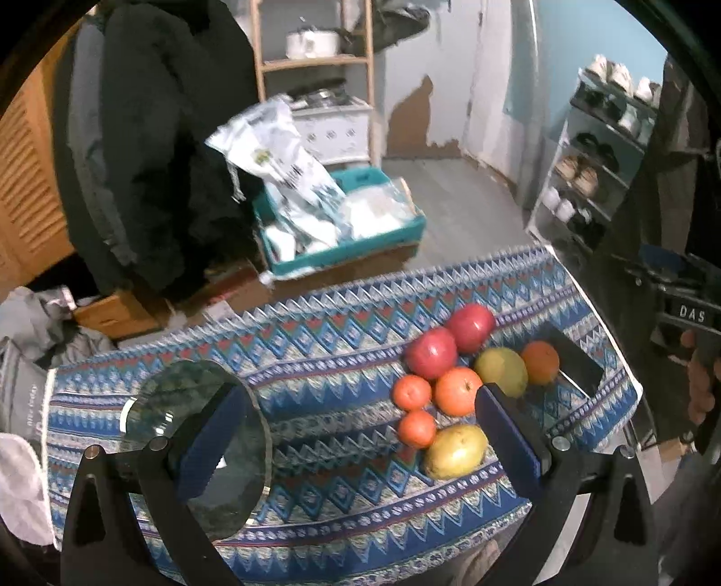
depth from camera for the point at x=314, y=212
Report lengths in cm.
About 56.6 centimeters from the camera.

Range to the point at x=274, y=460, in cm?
It's 27.6 centimeters away.

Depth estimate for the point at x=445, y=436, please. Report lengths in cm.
26.7 centimeters from the camera.

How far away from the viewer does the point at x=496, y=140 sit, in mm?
Its depth is about 1373 millimeters.

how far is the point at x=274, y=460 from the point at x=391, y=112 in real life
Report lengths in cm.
Approximately 169.7 centimeters.

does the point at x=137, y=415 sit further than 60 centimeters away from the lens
no

